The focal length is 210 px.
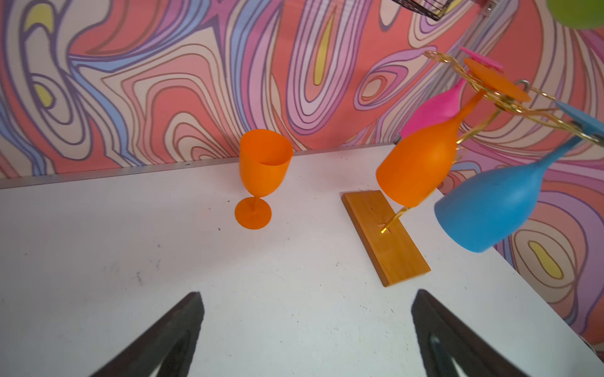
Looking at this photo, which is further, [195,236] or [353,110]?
[353,110]

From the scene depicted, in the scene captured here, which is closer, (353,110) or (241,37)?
(241,37)

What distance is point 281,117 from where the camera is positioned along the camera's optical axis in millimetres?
544

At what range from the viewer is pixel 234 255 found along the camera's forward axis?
14.84 inches

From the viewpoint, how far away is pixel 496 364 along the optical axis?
5.9cm

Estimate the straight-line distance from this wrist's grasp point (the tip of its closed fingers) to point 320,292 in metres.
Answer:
0.313

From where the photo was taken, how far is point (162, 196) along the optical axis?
40.9 centimetres

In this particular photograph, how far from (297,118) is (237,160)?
19.1 cm

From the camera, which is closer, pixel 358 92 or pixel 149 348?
pixel 149 348

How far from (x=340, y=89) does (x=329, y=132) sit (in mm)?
130

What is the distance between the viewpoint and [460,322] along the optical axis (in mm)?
74

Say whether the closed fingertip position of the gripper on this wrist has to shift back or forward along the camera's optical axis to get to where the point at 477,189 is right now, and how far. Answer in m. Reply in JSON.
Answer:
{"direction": "forward", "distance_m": 0.174}

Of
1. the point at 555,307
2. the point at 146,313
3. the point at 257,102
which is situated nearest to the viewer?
the point at 146,313

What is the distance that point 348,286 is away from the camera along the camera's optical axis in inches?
15.76

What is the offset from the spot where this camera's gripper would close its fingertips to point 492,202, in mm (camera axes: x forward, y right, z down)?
(159, 227, -31)

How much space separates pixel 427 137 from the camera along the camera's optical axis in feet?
0.900

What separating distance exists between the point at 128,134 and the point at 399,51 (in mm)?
665

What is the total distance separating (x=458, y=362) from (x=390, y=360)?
1.168 feet

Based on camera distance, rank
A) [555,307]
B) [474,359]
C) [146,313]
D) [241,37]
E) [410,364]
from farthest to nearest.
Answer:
[555,307] > [241,37] > [410,364] > [146,313] > [474,359]

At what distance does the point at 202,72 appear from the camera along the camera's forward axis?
15.61 inches

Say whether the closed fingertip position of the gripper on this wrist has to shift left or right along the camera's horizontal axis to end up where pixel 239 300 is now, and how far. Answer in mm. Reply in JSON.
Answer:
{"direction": "left", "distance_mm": 101}

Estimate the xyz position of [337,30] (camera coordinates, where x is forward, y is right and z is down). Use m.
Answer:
(0.456, 0.071, -0.313)

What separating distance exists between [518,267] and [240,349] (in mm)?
766

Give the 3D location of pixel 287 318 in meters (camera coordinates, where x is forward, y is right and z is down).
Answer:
(0.337, -0.026, 0.200)

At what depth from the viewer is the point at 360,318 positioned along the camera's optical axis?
37.0cm

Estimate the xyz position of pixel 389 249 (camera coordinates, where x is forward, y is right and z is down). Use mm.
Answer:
(456, 184, 131)

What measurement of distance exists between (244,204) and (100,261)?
0.233 metres
